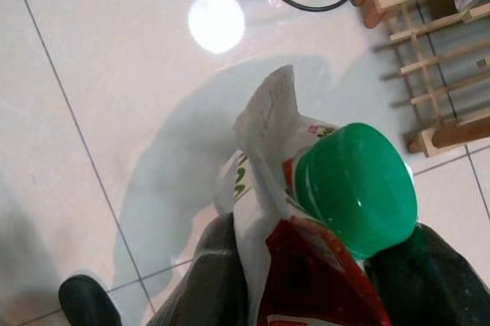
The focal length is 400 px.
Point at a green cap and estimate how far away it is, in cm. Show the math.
Location: (353, 180)
Endpoints: (317, 141), (404, 240)
Size in pixels = sqrt((404 - 317)**2 + (240 - 141)**2) = 132 px
Physical size ~ 2.5 cm
Distance from the camera = focal length * physical size / size in pixels = 400 * 2.5 / 132 = 7.6 cm
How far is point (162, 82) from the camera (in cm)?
62.0
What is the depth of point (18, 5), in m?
0.600
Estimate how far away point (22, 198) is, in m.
0.619
